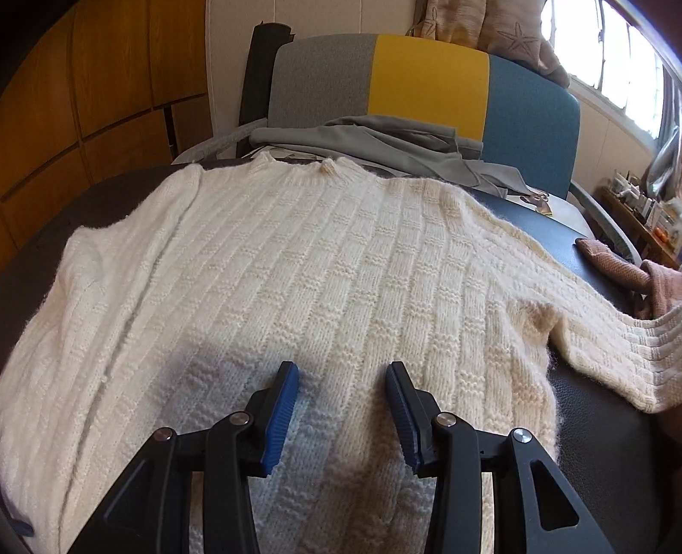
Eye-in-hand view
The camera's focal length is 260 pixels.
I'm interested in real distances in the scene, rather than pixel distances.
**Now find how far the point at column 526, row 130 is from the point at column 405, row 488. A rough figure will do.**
97 cm

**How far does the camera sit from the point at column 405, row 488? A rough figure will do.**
8 cm

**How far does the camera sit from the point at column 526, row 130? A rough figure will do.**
60 cm

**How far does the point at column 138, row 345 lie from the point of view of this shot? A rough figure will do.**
12 cm

